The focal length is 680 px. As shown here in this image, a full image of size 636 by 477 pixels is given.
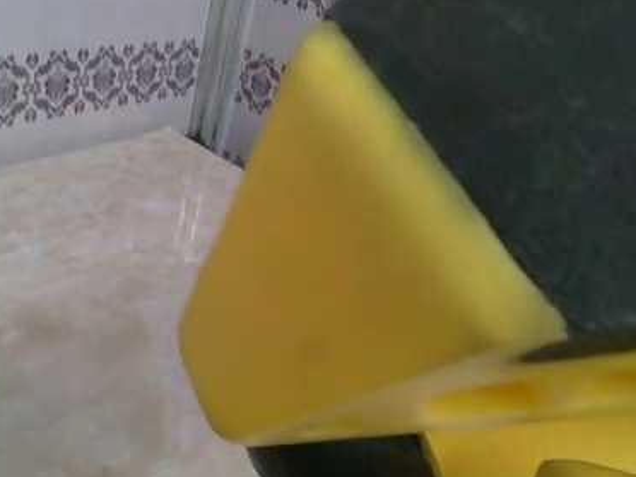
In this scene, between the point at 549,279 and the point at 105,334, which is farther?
the point at 105,334

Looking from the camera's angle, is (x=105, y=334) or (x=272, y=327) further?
(x=105, y=334)

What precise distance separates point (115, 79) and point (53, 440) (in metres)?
0.45

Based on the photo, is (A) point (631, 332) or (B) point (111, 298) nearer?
(A) point (631, 332)

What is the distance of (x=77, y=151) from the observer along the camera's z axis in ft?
2.28

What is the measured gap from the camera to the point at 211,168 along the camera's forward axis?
2.424ft

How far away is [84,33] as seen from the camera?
651mm

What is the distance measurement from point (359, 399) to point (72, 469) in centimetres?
35.8

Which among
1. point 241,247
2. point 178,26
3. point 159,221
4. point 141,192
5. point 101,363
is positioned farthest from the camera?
point 178,26

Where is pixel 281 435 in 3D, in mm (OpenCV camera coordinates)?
(-4, 19, 66)

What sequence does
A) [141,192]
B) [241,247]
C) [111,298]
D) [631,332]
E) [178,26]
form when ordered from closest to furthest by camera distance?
[631,332], [241,247], [111,298], [141,192], [178,26]

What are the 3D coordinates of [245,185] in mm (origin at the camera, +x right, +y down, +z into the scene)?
(-7, -5, 67)

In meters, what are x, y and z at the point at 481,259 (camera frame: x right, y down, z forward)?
(0.011, 0.001, 0.049)

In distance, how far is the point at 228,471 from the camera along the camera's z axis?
395mm

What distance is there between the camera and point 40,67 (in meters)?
0.63

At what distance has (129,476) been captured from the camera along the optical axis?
0.37 metres

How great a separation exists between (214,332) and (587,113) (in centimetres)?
4.1

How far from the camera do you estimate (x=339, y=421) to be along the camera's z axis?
6.2cm

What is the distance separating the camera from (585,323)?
0.05 meters

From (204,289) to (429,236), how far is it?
0.03 metres

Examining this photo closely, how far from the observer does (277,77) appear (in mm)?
794

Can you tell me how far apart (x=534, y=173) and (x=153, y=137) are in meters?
0.76

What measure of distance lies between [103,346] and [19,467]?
11.4 cm
